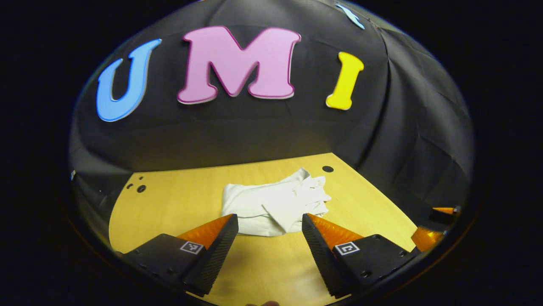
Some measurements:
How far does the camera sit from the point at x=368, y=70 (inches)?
15.0 inches
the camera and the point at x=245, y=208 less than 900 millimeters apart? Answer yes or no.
yes
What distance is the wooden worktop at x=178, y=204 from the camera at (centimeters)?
35.6 centimeters
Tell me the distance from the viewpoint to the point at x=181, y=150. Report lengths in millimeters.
424 millimeters
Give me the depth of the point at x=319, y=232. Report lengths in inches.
4.0 inches
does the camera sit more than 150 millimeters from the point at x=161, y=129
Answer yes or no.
yes
